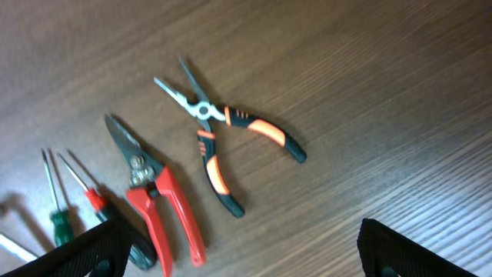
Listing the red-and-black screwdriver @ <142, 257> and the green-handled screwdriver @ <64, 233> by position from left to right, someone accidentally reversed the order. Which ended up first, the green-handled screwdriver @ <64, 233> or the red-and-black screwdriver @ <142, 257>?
the red-and-black screwdriver

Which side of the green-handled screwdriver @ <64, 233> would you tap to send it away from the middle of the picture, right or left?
right

